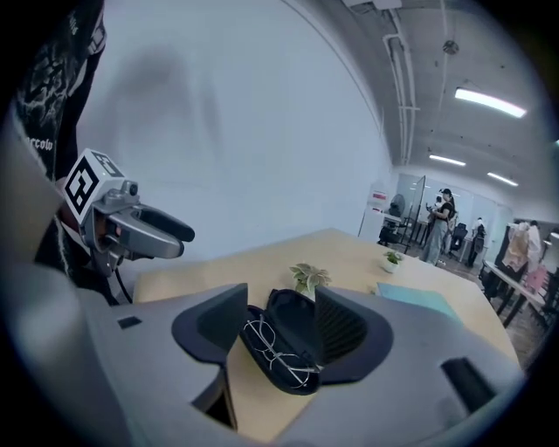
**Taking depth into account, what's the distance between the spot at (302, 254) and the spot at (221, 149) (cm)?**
45.9

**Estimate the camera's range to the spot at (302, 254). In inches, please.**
19.1

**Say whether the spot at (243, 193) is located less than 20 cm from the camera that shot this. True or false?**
false

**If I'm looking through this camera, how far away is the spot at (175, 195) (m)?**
0.311

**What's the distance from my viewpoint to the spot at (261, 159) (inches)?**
18.5

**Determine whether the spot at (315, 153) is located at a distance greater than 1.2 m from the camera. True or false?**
false

